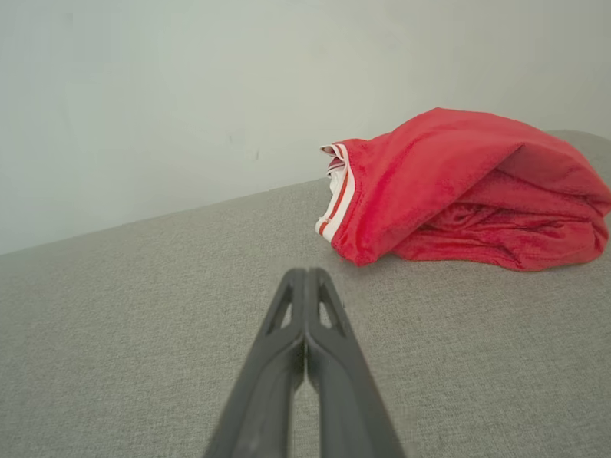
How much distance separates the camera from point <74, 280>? Point <74, 280> sits about 0.367 m away.
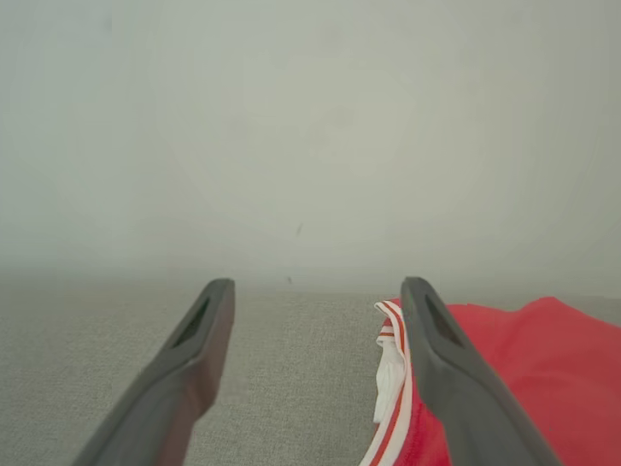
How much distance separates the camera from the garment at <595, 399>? The garment at <595, 399> sits about 0.202 m away.
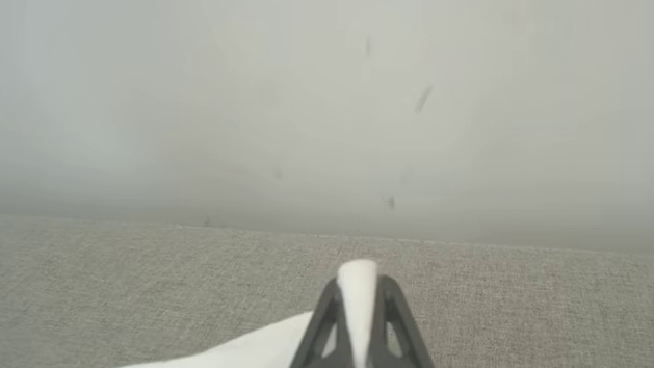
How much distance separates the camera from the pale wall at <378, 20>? The pale wall at <378, 20> sits about 0.291 m away.
